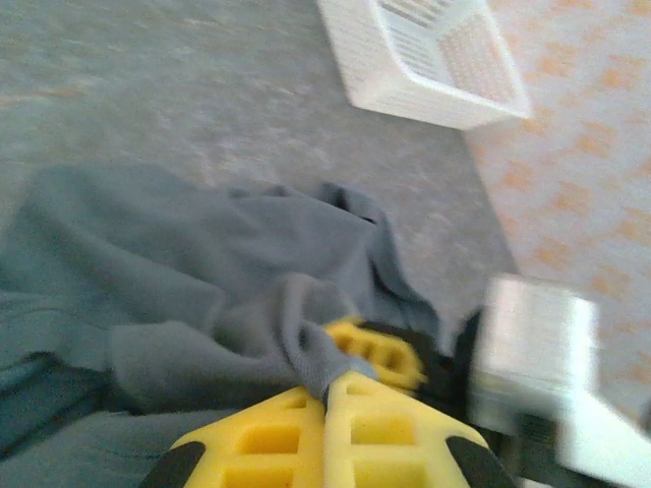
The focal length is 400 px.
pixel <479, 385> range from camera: 0.12m.
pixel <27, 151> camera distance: 0.27m.
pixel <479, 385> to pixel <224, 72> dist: 0.39m.
